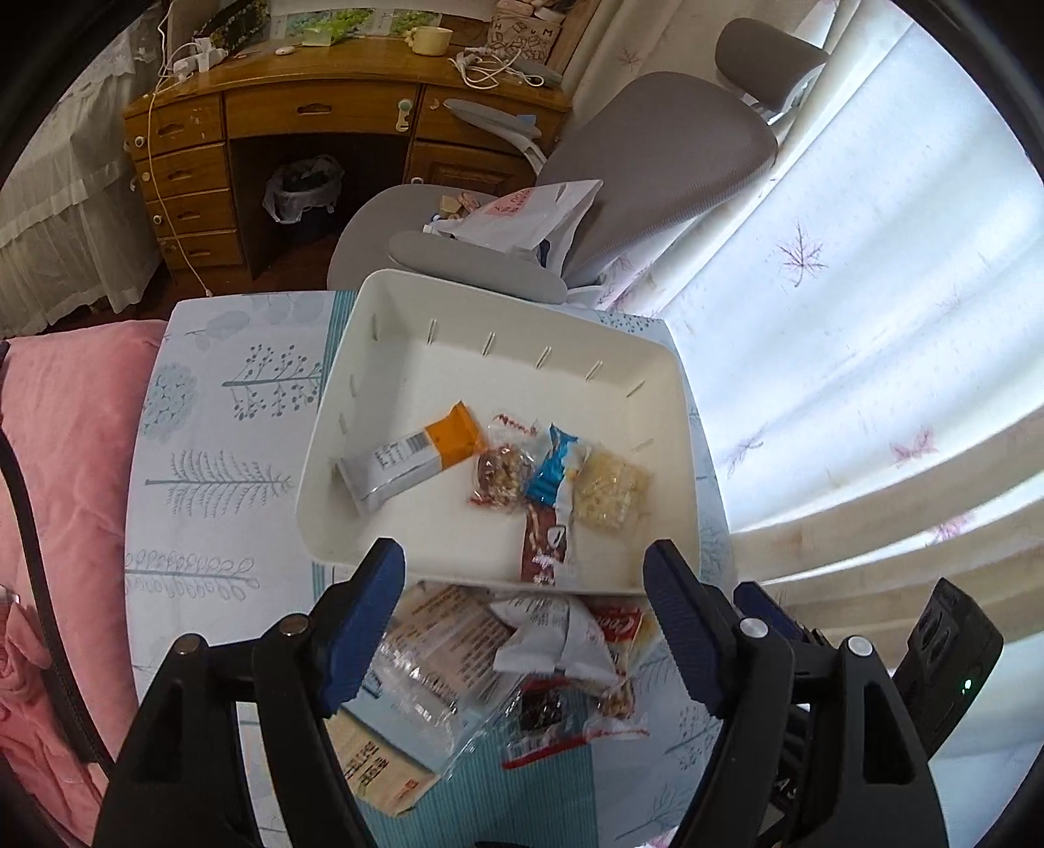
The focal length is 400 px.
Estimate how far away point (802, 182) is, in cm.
27.6
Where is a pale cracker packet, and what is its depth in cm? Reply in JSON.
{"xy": [611, 493], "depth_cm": 37.1}
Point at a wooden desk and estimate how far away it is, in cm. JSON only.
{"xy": [314, 131], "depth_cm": 64.1}
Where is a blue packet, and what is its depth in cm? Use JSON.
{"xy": [552, 473], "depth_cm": 36.8}
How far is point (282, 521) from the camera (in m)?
0.298
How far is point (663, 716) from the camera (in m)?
0.333
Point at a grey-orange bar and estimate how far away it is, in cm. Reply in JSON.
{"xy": [415, 457], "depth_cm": 33.4}
